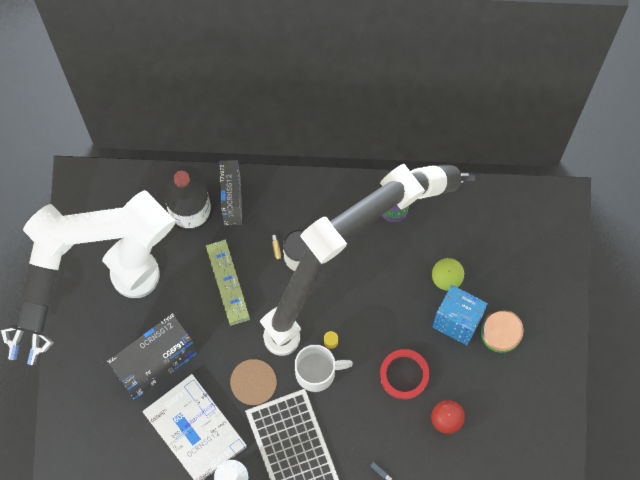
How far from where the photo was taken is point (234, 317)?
15.567 ft

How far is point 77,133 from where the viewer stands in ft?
18.846

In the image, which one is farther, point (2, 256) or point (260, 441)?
point (2, 256)

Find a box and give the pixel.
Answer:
(153,356)

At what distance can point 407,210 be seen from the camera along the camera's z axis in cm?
478.8

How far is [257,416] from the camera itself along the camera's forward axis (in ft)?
15.517

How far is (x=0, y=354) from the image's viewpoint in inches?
221.90

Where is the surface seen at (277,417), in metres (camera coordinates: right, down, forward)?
(-0.087, 0.362, 4.729)

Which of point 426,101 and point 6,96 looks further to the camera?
point 6,96

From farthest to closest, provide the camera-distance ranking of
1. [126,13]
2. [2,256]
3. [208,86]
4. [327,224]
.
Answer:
[2,256] → [208,86] → [126,13] → [327,224]

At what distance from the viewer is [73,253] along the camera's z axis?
4.813 m

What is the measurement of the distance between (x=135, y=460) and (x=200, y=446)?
5.56 inches

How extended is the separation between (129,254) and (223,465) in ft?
1.501

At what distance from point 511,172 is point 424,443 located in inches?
46.31

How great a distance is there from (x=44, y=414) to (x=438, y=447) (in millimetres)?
809

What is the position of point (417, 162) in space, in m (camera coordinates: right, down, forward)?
(0.241, -0.192, 5.729)

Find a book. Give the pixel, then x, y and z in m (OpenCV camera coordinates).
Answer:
(194, 428), at (-0.255, 0.383, 4.706)

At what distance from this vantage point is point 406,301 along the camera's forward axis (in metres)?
4.793

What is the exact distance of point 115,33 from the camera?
473.4 centimetres
